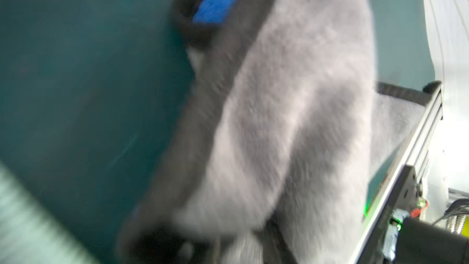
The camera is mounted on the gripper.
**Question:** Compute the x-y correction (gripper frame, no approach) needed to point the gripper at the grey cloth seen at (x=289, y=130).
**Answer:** right by 19 mm, up by 55 mm

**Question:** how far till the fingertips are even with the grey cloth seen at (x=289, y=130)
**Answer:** 7 mm

